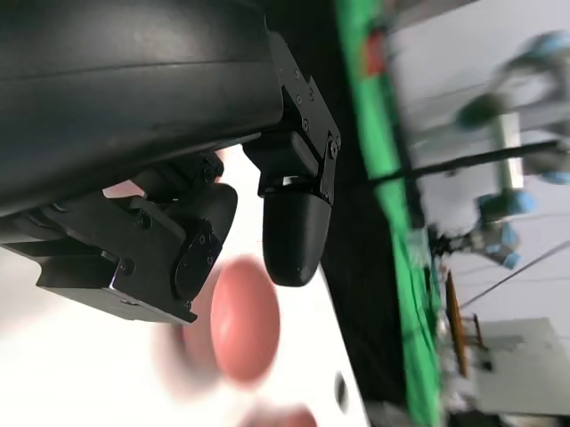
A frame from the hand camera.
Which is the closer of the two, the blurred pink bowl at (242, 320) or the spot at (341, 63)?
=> The blurred pink bowl at (242, 320).
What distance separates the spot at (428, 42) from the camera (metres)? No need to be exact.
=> 1.60 metres.
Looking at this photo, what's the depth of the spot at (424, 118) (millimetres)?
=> 1694 millimetres.
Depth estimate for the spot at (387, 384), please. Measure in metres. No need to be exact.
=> 1.08 metres.
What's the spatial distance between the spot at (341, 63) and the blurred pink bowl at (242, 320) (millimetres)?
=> 670 millimetres.
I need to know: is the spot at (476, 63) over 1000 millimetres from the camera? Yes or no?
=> Yes.
